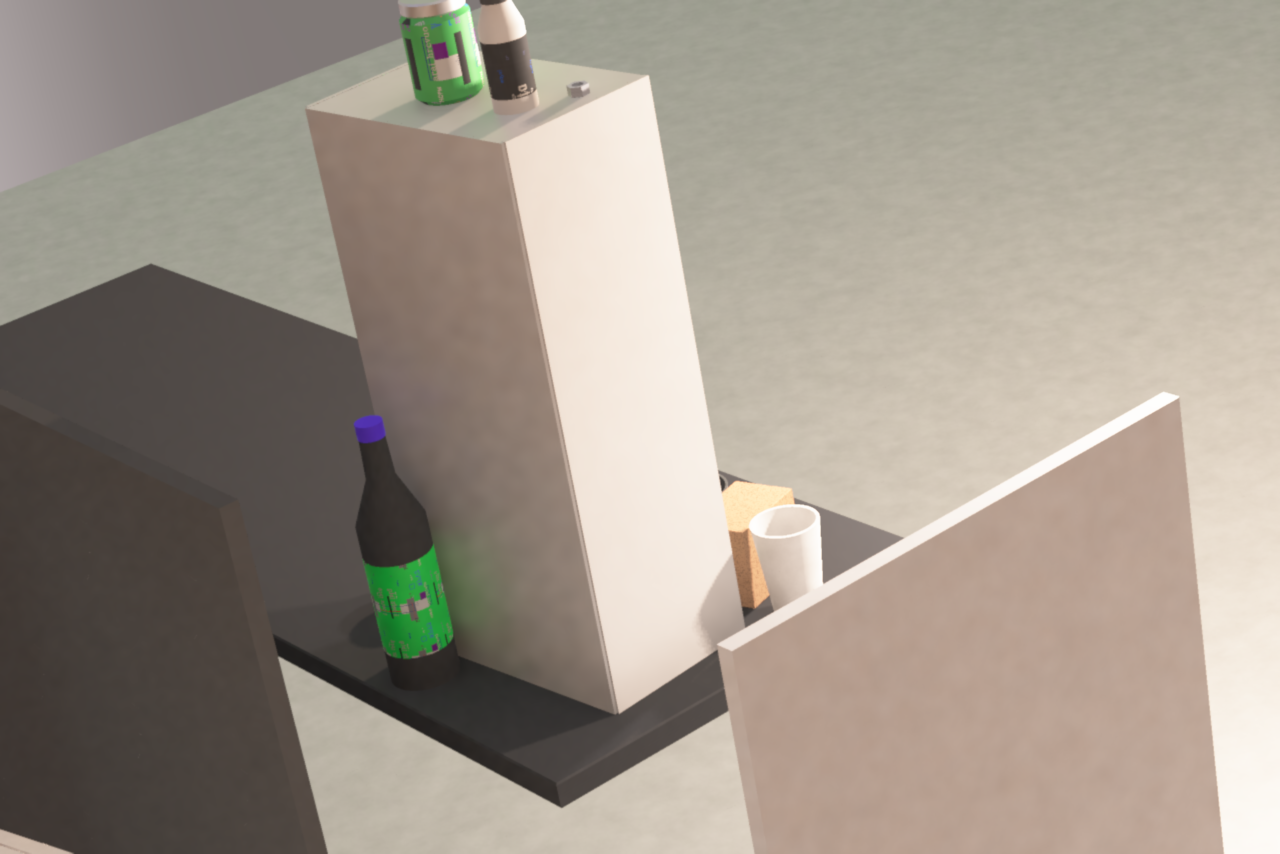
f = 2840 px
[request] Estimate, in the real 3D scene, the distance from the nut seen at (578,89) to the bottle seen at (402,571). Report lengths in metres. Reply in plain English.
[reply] The nut seen at (578,89) and the bottle seen at (402,571) sit about 0.56 m from each other.
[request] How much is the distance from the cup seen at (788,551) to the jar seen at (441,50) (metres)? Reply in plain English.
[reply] From the cup seen at (788,551) to the jar seen at (441,50) it is 0.64 m.
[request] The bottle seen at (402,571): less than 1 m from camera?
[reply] no
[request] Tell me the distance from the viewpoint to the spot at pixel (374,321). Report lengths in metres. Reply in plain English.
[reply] The range from the camera to the spot at pixel (374,321) is 2.93 m.
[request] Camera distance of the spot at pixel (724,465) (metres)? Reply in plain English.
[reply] The spot at pixel (724,465) appears at a camera distance of 5.20 m.
